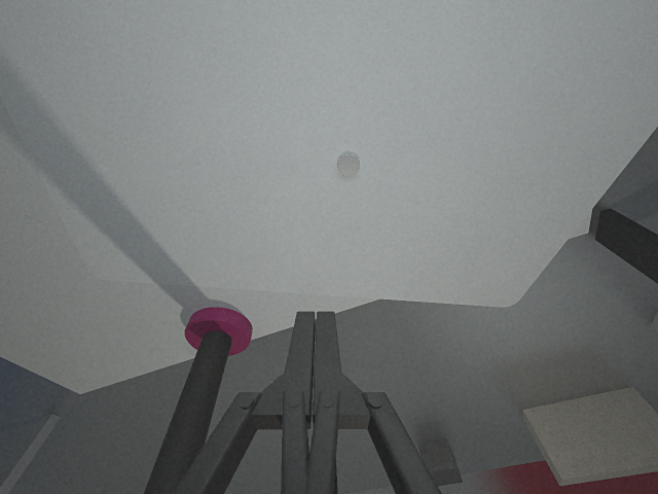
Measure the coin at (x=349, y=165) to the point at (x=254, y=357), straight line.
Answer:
171.9 cm
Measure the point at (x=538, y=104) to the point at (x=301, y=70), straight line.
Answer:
20.6 cm
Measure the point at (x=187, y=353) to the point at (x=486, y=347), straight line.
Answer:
186.9 cm
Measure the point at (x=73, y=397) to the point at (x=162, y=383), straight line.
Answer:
68.1 cm
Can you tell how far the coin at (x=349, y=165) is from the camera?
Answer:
26.3 cm
